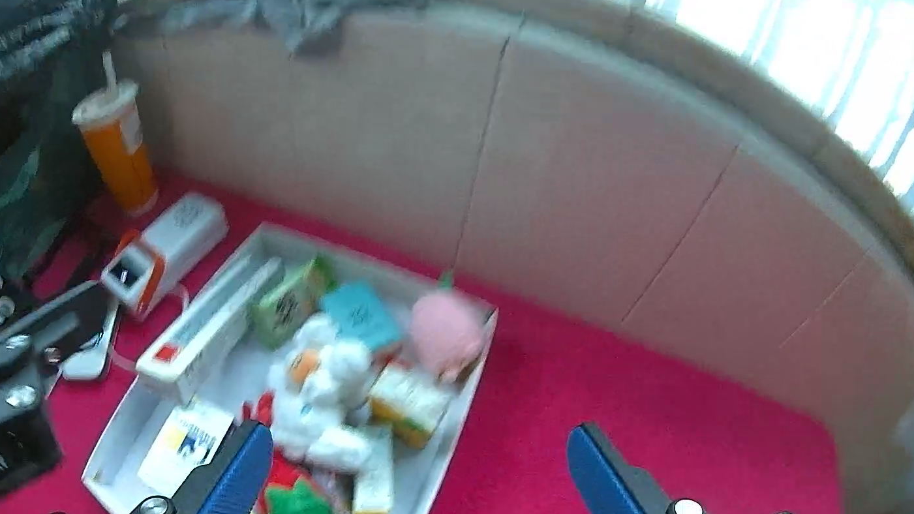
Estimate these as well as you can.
the pink plush at pixel column 448, row 332 depth (from camera): 0.329 m.
grip width for the pink plush at pixel column 448, row 332: 0.073 m.
camera range to the white plush at pixel column 327, row 385: 0.261 m.
the yellow tissue pack depth: 0.262 m.
